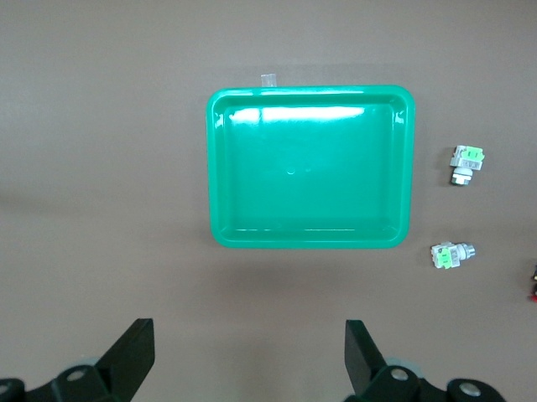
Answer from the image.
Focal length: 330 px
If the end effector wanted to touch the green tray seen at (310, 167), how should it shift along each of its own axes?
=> right 7.7 cm, up 9.0 cm, forward 40.1 cm
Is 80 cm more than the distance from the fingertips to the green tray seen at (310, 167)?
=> yep
